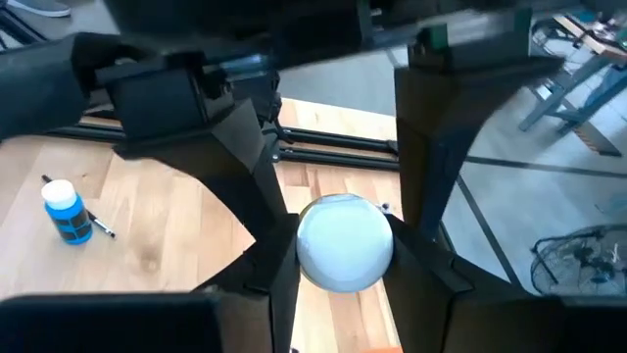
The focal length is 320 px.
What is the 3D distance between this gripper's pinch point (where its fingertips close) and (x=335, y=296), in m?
0.404

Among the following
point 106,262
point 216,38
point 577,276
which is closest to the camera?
point 216,38

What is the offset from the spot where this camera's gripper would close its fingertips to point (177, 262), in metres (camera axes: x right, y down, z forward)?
(-0.195, 0.102, 0.326)

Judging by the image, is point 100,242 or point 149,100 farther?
point 100,242

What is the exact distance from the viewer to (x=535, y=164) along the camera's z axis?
2.624 meters

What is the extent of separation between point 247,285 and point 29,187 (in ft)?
1.733

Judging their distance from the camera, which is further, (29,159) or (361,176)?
(361,176)

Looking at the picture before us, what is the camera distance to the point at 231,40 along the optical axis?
8.3cm

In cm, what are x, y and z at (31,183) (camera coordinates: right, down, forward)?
(-38.9, 1.4, 43.8)

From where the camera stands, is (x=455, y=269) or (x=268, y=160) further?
(x=268, y=160)

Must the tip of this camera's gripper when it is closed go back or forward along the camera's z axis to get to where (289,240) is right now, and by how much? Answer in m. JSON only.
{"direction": "back", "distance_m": 0.026}

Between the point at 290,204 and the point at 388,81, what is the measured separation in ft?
8.080

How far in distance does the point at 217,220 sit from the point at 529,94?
4.022 meters

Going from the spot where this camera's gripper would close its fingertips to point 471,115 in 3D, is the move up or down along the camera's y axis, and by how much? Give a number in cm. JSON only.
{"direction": "up", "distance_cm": 3.6}

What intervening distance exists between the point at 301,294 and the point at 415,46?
0.422 m

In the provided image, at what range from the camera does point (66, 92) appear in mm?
75

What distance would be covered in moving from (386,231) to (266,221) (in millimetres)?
42

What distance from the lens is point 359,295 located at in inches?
19.30

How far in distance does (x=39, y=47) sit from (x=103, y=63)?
0.013 meters

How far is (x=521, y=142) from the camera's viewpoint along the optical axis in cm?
277.7

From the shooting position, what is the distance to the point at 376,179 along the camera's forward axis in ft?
2.179

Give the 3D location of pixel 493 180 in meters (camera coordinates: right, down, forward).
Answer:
(1.307, 0.049, 2.281)

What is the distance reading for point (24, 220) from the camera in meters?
0.406

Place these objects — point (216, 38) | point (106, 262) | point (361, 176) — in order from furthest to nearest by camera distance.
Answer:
point (361, 176) > point (106, 262) > point (216, 38)

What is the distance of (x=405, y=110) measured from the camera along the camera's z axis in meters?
0.119

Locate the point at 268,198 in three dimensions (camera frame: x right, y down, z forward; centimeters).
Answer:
(-1.5, 0.8, 11.0)

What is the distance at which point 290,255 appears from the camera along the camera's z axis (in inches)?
3.18
